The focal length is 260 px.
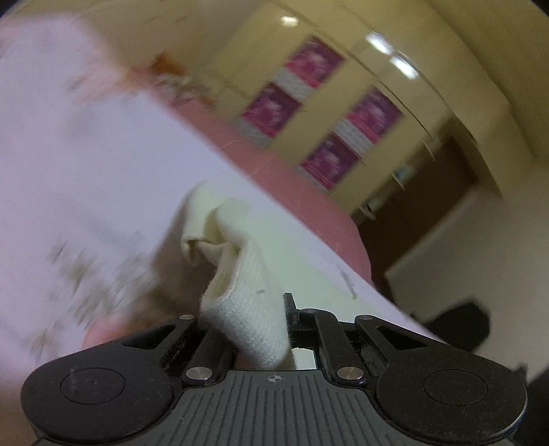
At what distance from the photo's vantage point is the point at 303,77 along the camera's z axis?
2.150 m

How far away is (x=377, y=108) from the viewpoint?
218.5cm

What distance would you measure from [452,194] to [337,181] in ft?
5.843

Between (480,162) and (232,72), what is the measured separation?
2.944 meters

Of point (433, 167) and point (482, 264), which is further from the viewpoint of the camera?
point (433, 167)

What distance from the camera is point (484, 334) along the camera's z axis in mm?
1576

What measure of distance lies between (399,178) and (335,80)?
1466 millimetres

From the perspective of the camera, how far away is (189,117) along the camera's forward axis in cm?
142.2

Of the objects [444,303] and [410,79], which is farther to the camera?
[444,303]

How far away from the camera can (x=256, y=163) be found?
1.446m

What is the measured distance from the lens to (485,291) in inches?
75.30

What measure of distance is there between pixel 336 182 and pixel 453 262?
69.22 inches

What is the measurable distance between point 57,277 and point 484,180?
3861 millimetres

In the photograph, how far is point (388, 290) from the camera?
10.732 feet

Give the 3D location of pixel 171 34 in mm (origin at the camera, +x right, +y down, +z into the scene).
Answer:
(-685, -1278, 1284)

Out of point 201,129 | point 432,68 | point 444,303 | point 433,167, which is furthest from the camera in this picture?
point 433,167

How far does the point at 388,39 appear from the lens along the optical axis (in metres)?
1.841

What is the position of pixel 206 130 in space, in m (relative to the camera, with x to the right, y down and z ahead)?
(-0.404, -0.561, 1.445)

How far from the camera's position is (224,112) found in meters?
2.342

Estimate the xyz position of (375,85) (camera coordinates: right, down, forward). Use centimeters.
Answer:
(95.6, -133.1, 208.7)

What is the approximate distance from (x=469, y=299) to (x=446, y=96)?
2109 mm

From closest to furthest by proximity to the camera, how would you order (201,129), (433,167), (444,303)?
(201,129)
(444,303)
(433,167)

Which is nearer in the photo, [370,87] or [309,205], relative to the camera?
[309,205]
